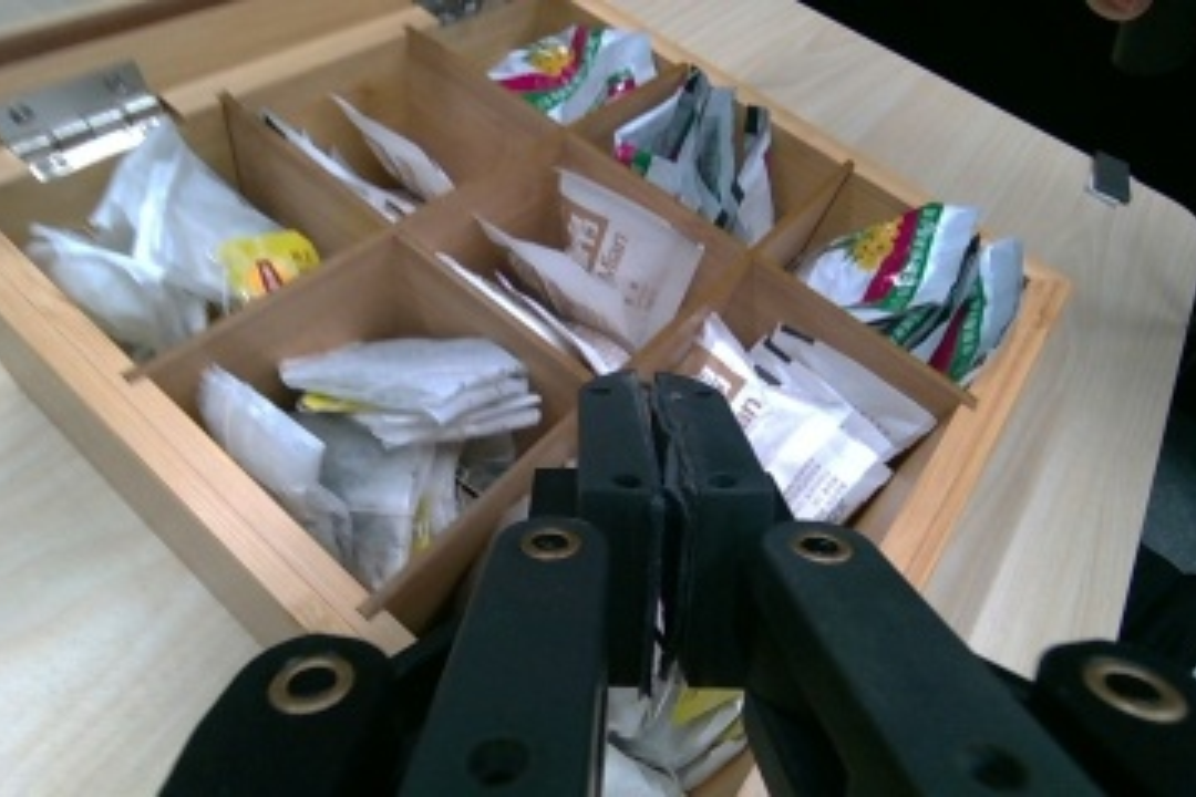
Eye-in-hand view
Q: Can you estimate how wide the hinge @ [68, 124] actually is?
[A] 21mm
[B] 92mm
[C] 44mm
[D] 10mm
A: A
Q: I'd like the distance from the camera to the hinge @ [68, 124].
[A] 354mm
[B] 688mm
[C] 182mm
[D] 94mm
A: C
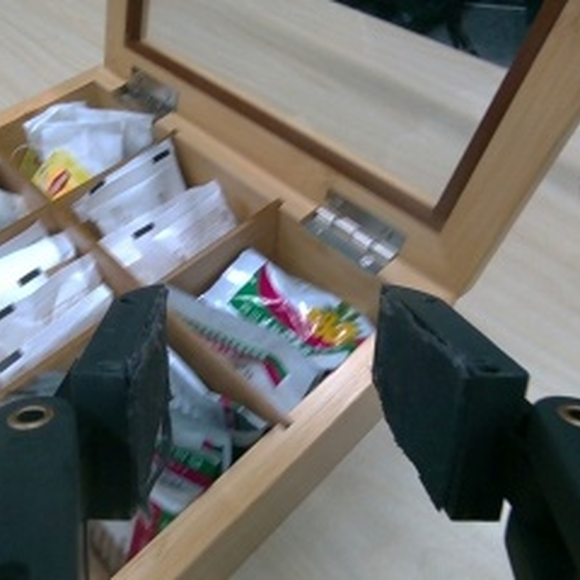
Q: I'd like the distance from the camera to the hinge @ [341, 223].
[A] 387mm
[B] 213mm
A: B
